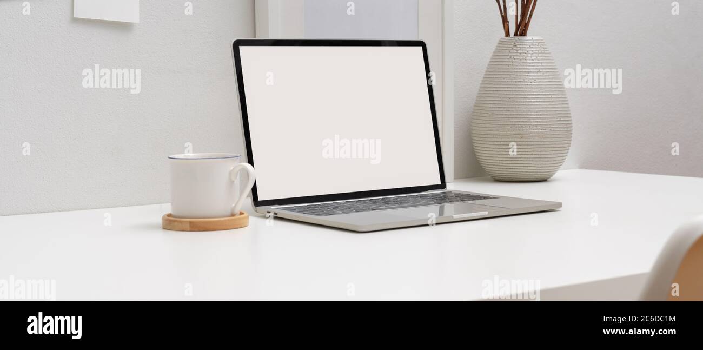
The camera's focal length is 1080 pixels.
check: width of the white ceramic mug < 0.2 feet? no
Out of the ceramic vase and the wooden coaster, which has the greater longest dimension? the ceramic vase
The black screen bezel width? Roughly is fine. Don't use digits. one foot
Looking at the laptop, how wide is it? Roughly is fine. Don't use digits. one foot
